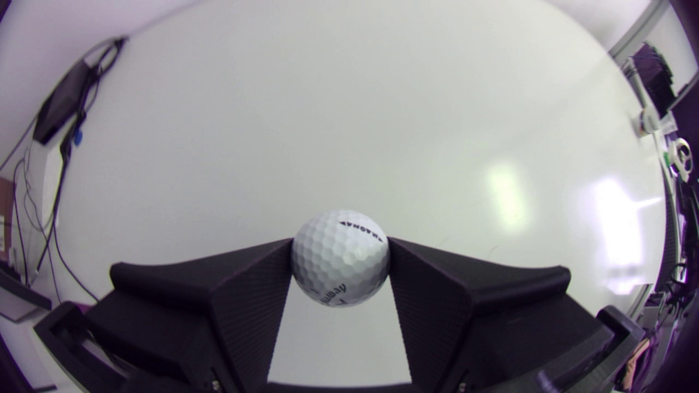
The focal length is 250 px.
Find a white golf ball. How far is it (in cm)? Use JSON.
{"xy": [341, 257], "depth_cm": 10.7}
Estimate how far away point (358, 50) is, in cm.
30.0
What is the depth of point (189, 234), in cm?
23.2
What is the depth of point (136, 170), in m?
0.25
